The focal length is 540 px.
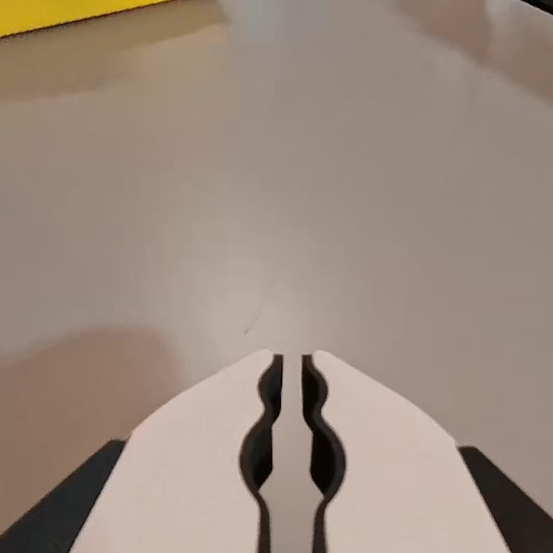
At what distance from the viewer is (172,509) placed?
7.7cm

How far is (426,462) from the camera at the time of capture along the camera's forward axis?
0.286ft

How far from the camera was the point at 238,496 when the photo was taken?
80mm

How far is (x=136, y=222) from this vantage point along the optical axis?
0.33 m

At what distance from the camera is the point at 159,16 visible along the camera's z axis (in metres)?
0.57

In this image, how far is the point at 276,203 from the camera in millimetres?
344
